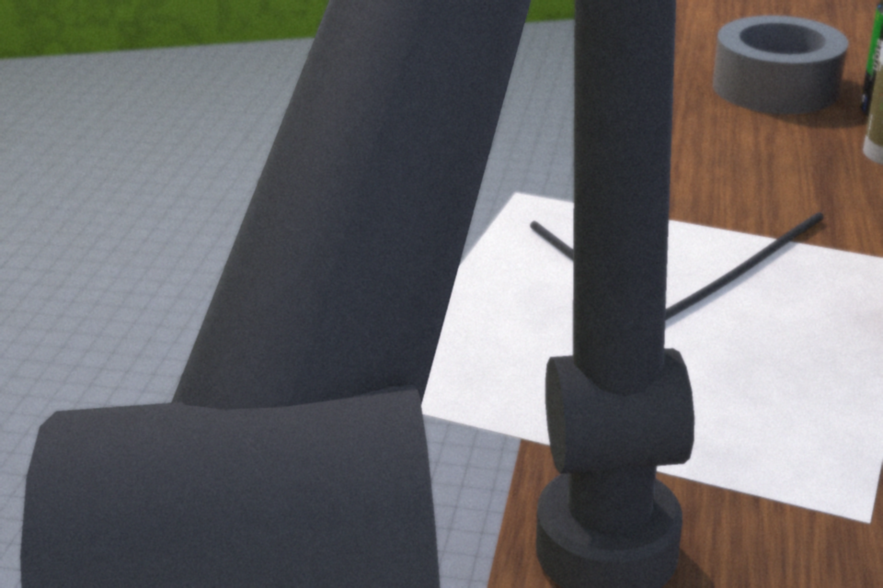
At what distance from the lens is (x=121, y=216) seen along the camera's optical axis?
2.700 metres

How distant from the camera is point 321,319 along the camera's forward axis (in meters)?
0.221

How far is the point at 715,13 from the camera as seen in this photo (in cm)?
134.7

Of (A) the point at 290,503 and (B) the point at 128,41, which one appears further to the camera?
(B) the point at 128,41

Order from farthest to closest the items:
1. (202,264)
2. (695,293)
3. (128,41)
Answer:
(128,41) > (202,264) > (695,293)

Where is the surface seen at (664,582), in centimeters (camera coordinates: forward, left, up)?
(65.4, -11.3, -14.6)

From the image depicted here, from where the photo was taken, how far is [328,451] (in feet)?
0.656

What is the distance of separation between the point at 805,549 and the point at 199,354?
526 millimetres

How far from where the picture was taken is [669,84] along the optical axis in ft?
1.827

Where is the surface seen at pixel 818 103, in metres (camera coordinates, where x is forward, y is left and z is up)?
(1.137, -0.331, 0.168)

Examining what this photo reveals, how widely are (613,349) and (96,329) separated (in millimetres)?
1888

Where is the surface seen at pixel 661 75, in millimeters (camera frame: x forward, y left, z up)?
(550, -94, 93)

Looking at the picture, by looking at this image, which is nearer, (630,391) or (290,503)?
(290,503)

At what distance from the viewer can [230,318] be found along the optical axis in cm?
22.5

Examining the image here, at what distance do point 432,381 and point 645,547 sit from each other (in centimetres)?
21.5

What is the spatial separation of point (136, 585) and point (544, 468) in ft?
1.844

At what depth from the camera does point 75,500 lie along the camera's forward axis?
19.4 centimetres

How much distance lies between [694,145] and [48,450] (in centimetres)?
93.8

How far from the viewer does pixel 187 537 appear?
0.628 ft

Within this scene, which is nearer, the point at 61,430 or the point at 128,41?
the point at 61,430

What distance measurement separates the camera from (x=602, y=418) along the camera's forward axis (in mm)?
599

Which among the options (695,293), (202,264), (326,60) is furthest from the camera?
(202,264)

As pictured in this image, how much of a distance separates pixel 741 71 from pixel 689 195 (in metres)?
0.183
